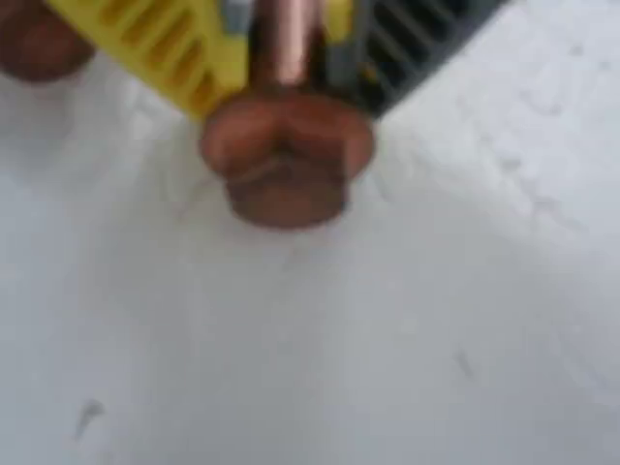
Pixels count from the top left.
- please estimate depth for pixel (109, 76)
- 11.9 cm.
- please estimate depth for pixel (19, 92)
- 12.2 cm.
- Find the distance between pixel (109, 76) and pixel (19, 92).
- 2.8 cm.
